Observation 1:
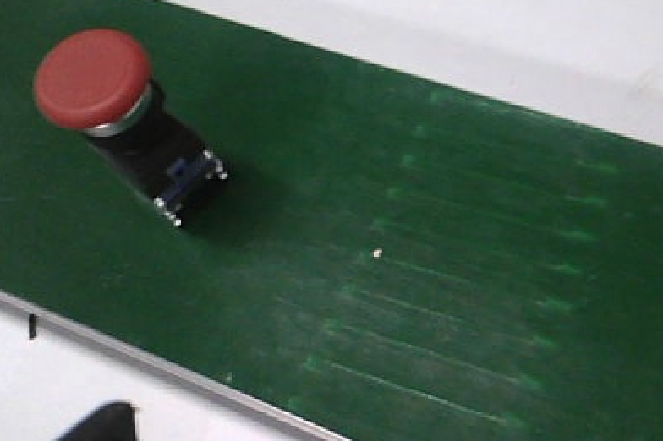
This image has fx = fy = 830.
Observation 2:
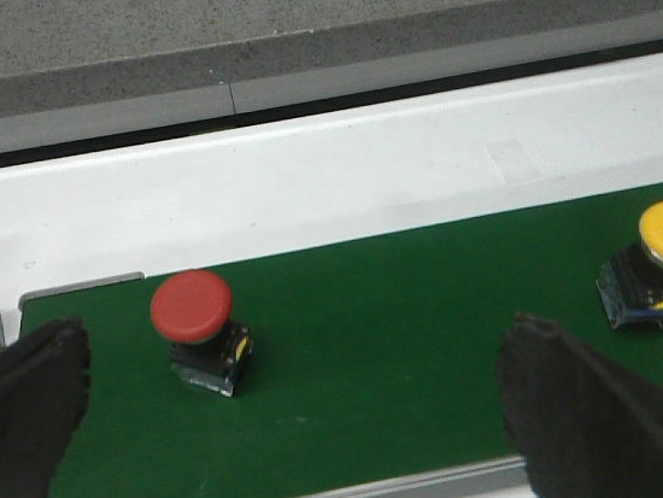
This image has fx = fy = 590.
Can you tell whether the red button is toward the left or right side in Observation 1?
left
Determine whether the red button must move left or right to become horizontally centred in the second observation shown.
right
